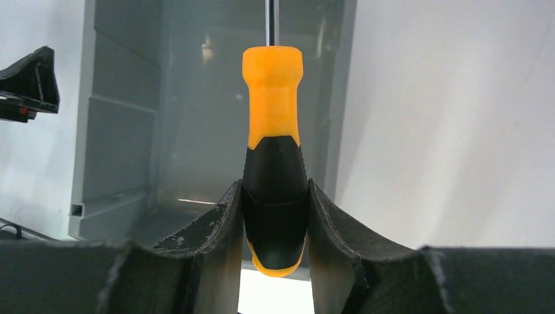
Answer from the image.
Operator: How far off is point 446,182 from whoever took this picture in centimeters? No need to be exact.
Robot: 45 centimetres
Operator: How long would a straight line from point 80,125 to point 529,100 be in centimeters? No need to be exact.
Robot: 63 centimetres
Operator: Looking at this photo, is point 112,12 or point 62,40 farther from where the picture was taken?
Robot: point 62,40
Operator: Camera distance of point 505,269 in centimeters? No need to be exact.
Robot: 3 centimetres
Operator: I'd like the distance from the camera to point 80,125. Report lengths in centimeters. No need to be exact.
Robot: 31 centimetres
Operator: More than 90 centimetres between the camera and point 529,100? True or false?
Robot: false
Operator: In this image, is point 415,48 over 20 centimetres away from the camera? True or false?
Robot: true
